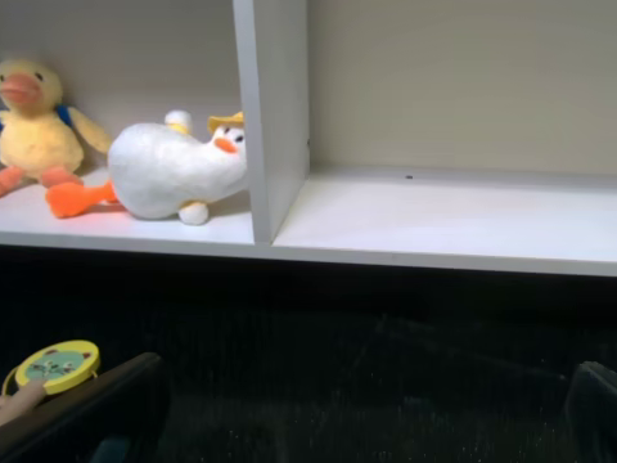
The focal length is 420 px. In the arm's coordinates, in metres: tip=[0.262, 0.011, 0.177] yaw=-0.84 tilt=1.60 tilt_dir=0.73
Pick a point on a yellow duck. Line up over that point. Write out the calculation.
Yellow duck: pixel (25, 122)
Going straight down, the gripper lands: below the image
Error right in the image ≈ -0.318 m
Error up in the image ≈ 0.304 m
Image right, in the arm's axes = (cos(yaw), sin(yaw)) = (cos(-0.84), sin(-0.84)) = (0.667, -0.745)
Image up, in the arm's axes = (-sin(yaw), cos(yaw)) = (0.745, 0.667)
Move = error right · image right + error up · image up = -0.318 · (0.667, -0.745) + 0.304 · (0.745, 0.667) = (0.014, 0.440) m
Target = tip + move = (0.262, 0.011) + (0.014, 0.440) = (0.276, 0.451) m
Distance to move = √(0.014² + 0.440²) = 0.440 m
Lined up already (within 0.02 m)? 0.440 ≥ 0.02, so no
